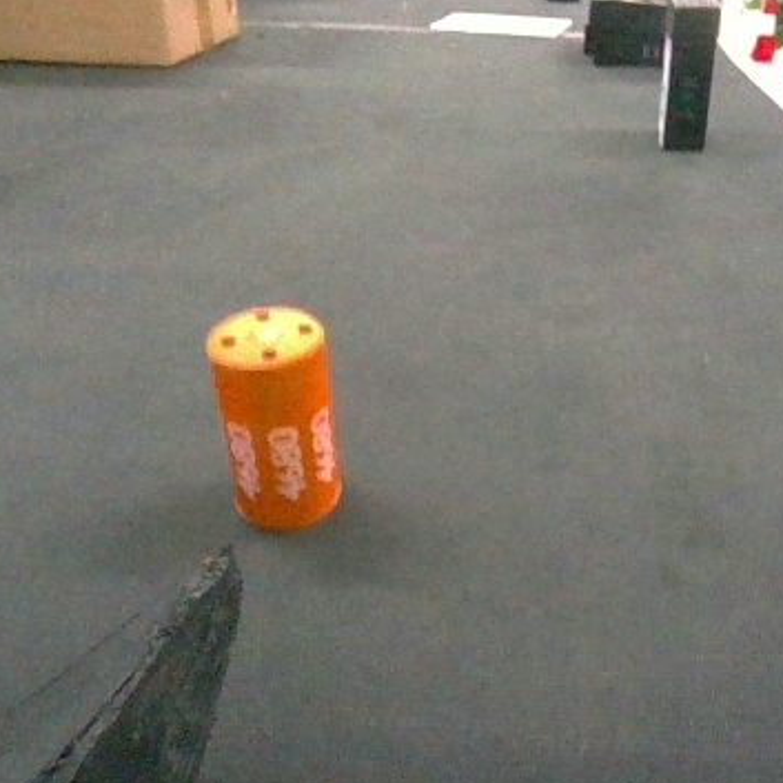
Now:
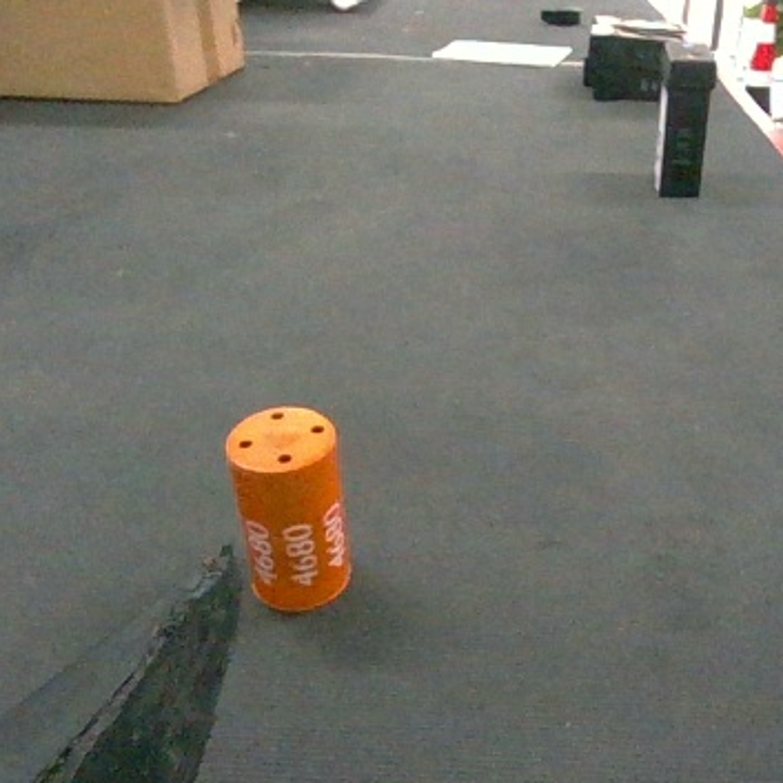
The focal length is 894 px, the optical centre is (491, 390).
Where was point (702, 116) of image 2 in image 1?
[706, 70]
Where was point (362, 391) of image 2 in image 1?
[356, 323]
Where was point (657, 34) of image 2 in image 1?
[659, 0]
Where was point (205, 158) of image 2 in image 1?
[197, 115]
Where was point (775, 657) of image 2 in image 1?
out of view
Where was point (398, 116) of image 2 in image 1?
[395, 79]
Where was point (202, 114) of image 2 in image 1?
[195, 76]
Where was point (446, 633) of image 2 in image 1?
[443, 549]
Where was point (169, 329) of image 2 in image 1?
[156, 267]
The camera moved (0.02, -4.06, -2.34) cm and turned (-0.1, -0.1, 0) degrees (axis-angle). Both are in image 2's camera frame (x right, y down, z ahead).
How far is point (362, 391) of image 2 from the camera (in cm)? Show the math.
In image 1: (356, 323)
Lens distortion: small
With the camera's turn undone = (356, 323) rotated by (0.1, 0.1, 0) degrees = (358, 321)
Shift in y = 321 - 391 = -70 px
Pixels from centre = 321 - 390 = -69 px
Depth = (focal length * move down - pixels from centre * move ahead) / shift = (894 * (-4.06) - (-69) * (-2.34)) / (-70) = (-3629.64 - 161.46) / (-70) = -3791.1 / (-70) = 54.2 cm
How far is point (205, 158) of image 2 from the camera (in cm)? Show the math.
In image 1: (197, 115)
Lens distortion: small
With the camera's turn undone = (197, 115) rotated by (0.1, 0.1, 0) degrees = (199, 113)
Shift in y = 113 - 158 = -45 px
Pixels from centre = 113 - 390 = -277 px
Depth = (focal length * move down - pixels from centre * move ahead) / shift = (894 * (-4.06) - (-277) * (-2.34)) / (-45) = (-3629.64 - 648.18) / (-45) = -4277.82 / (-45) = 95.1 cm
